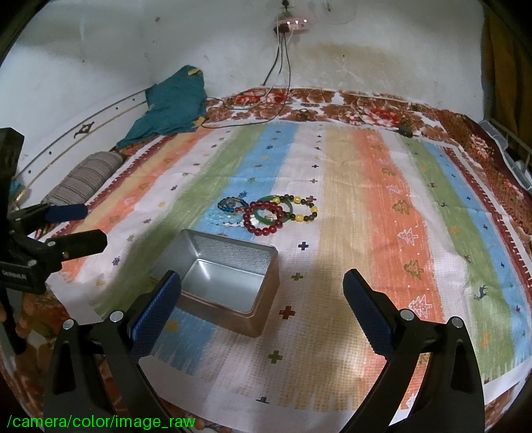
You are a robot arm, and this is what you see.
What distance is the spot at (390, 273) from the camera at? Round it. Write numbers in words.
Twenty-six centimetres
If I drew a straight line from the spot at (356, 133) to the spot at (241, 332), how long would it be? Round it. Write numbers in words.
Sixty-eight centimetres
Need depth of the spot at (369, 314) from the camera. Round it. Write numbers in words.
Eight centimetres
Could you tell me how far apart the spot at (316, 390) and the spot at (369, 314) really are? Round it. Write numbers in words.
Sixteen centimetres
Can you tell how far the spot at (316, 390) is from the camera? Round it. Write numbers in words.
Fifteen centimetres
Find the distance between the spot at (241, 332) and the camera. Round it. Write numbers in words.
Twenty-one centimetres
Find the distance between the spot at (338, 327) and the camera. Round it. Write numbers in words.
Twenty-one centimetres
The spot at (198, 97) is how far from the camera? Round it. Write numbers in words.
Ninety-five centimetres
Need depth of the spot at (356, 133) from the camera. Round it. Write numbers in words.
Sixty-two centimetres
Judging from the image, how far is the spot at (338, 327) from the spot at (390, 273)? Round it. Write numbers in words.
Twelve centimetres
